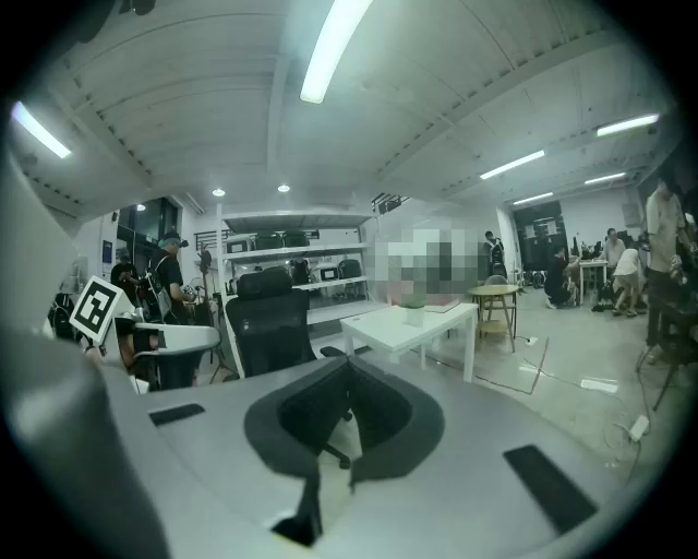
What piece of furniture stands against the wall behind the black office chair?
A shelving rack.
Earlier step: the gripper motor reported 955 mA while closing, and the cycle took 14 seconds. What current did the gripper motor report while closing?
The gripper motor reported 955 mA while closing.
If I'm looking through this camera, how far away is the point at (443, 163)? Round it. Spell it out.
two hundred forty-four centimetres
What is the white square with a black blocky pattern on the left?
A fiducial marker tag.
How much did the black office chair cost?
Can't tell from the photo.
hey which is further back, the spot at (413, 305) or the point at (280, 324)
the point at (280, 324)
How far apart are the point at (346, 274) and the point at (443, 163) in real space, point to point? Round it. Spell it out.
two hundred seventy-seven centimetres
